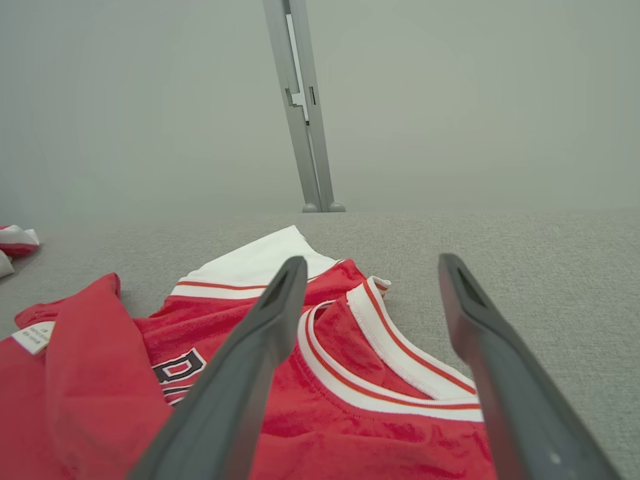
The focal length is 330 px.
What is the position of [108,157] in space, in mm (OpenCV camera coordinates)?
(-524, -207, 879)

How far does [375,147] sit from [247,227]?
0.387 m

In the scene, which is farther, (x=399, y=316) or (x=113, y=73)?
(x=113, y=73)

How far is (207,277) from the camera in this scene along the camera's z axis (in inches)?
12.04

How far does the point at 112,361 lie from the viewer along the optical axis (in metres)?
0.221

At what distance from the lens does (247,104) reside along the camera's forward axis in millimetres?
738

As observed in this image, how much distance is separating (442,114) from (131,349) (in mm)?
649

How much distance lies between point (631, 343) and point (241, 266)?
0.314 m

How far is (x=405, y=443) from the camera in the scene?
16.2 centimetres

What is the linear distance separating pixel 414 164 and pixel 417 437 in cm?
63.0

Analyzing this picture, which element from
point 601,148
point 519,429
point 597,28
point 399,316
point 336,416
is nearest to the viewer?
point 519,429

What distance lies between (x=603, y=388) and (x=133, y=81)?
0.940 m

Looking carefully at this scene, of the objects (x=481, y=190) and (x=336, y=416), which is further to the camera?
(x=481, y=190)

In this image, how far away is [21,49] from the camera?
78.4cm

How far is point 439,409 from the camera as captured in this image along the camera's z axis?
179 millimetres

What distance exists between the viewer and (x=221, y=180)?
0.847 m

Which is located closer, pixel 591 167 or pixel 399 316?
pixel 399 316

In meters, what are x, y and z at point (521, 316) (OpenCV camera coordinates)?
(0.155, 0.059, 0.237)

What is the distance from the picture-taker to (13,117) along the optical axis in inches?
34.54

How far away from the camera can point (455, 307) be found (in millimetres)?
85

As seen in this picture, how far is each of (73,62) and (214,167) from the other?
0.371 meters

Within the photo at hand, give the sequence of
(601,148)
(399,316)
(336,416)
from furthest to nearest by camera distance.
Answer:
(601,148), (399,316), (336,416)

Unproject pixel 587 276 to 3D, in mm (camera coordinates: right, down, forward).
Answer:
(235, 32, 262)
